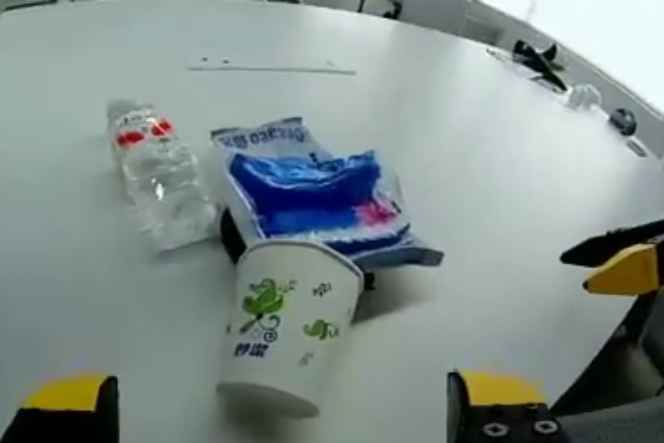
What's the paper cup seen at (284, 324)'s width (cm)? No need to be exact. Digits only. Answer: 6
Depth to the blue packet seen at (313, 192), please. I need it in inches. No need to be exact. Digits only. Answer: 10
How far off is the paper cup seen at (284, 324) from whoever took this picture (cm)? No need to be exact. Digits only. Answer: 17
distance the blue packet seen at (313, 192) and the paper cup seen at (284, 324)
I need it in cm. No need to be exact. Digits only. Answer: 12
